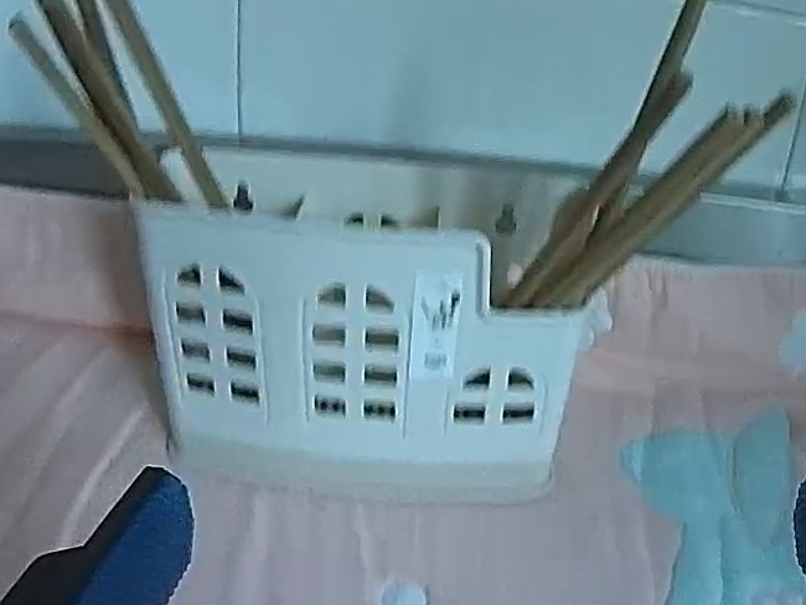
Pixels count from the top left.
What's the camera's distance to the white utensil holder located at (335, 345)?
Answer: Its depth is about 0.310 metres.
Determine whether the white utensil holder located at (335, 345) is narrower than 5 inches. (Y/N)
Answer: N.
